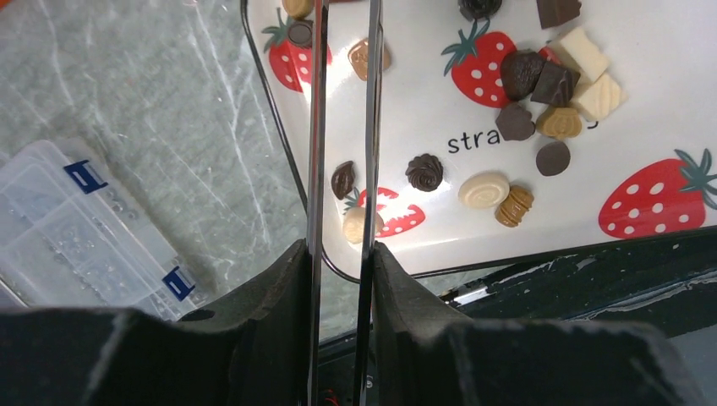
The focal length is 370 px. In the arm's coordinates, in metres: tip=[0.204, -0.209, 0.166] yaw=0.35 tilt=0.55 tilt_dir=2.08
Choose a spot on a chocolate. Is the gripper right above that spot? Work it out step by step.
Chocolate: pixel (484, 190)
Where the gripper would land: (369, 161)
Offset right in the picture ≈ 0.089 m
Offset up in the picture ≈ -0.015 m
Picture right, in the arm's axes = (cos(yaw), sin(yaw)) = (cos(0.35), sin(0.35)) = (0.939, 0.343)
Picture up, in the arm's axes = (-sin(yaw), cos(yaw)) = (-0.343, 0.939)
Move = offset right * picture right + offset up * picture up = 0.089 * (0.939, 0.343) + (-0.015) * (-0.343, 0.939) = (0.089, 0.016) m
Goal = tip + move = (0.204, -0.209) + (0.089, 0.016) = (0.293, -0.193) m
Length of the move = sqrt(0.089^2 + 0.016^2) = 0.090 m
Lined up (within 0.02 m)? 0.090 >= 0.02, so no
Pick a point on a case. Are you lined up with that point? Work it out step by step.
Case: pixel (84, 237)
Where the gripper would land: (369, 161)
Offset right in the picture ≈ -0.241 m
Offset up in the picture ≈ -0.066 m
Picture right, in the arm's axes = (cos(yaw), sin(yaw)) = (cos(0.35), sin(0.35)) = (0.939, 0.343)
Picture up, in the arm's axes = (-sin(yaw), cos(yaw)) = (-0.343, 0.939)
Move = offset right * picture right + offset up * picture up = -0.241 * (0.939, 0.343) + (-0.066) * (-0.343, 0.939) = (-0.204, -0.145) m
Goal = tip + move = (0.204, -0.209) + (-0.204, -0.145) = (0.000, -0.354) m
Length of the move = sqrt((-0.204)^2 + (-0.145)^2) = 0.250 m
Lined up (within 0.02 m)? 0.250 >= 0.02, so no
